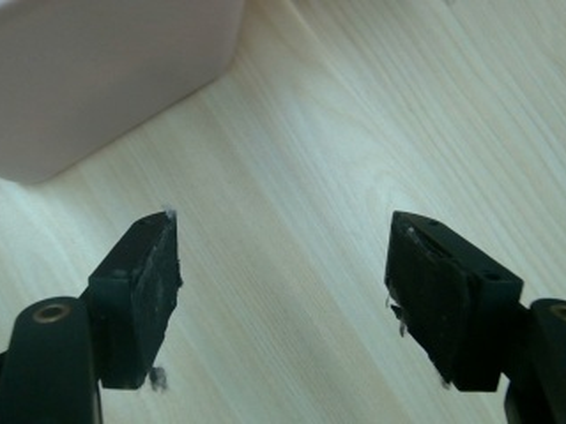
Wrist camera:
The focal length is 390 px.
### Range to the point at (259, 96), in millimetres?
232 mm.

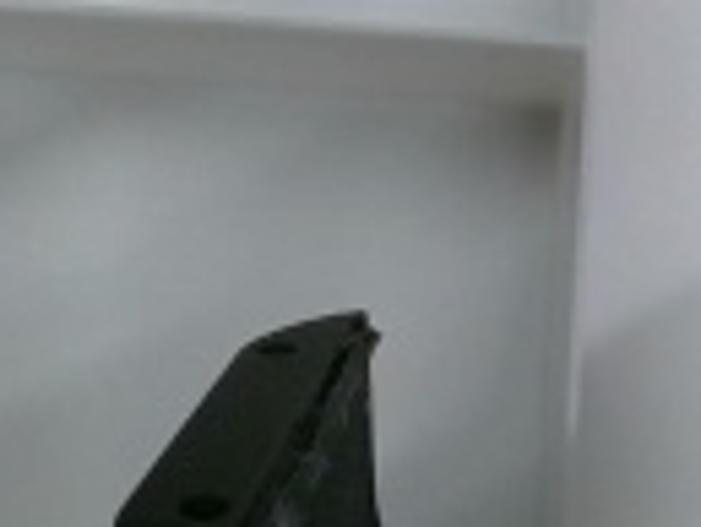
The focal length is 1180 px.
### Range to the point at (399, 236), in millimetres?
148 mm.

